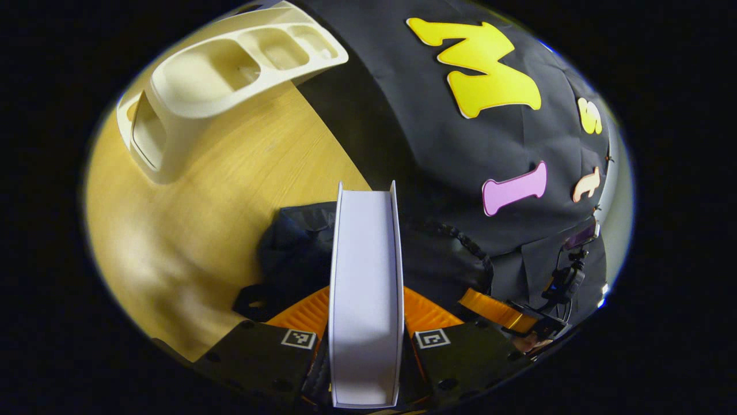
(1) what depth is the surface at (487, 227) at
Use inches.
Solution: 24.3 in.
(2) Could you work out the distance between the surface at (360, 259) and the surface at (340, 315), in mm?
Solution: 42 mm.
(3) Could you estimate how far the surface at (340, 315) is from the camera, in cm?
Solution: 8.7 cm.
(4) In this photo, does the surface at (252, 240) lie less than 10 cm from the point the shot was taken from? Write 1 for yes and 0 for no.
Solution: 0
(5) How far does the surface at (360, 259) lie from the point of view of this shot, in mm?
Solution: 109 mm.
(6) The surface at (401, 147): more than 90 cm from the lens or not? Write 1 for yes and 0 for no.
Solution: 0
